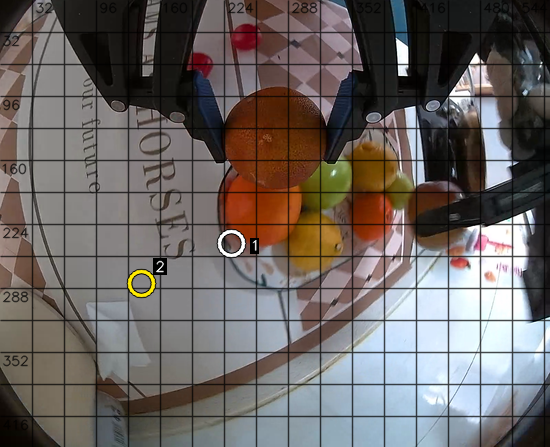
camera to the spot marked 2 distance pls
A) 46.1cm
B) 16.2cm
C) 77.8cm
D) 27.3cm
B
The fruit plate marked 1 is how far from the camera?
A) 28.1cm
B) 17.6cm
B
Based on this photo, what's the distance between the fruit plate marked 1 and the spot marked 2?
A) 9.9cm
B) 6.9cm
A
